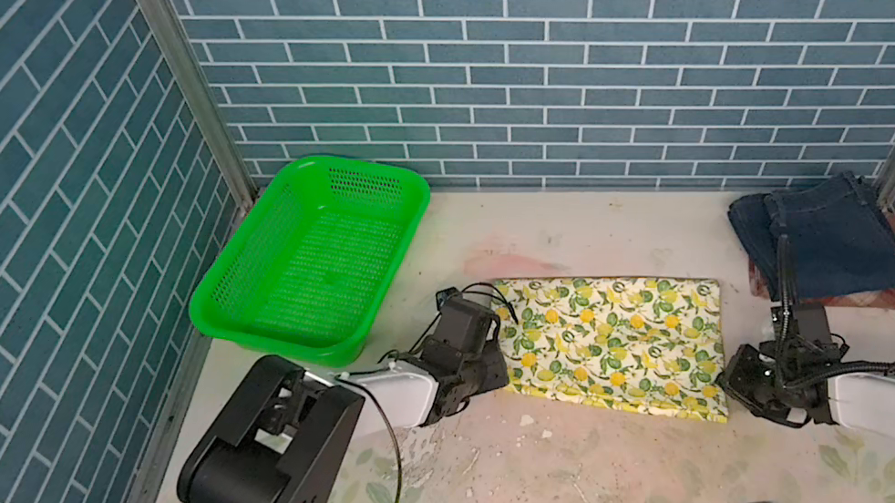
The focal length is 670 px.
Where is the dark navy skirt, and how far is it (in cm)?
(837, 236), 109.4 cm
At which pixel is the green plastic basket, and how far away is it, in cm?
(311, 268), 112.6 cm
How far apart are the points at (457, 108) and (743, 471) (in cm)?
71.9
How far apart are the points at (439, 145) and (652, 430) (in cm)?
61.4
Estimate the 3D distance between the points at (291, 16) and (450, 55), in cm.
24.2
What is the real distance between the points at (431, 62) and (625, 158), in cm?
38.9
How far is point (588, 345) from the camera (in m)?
1.013
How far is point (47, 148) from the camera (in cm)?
76.9
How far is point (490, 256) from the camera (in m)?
1.149
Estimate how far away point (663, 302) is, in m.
1.061
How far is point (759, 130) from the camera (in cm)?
118.0
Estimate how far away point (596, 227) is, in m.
1.176
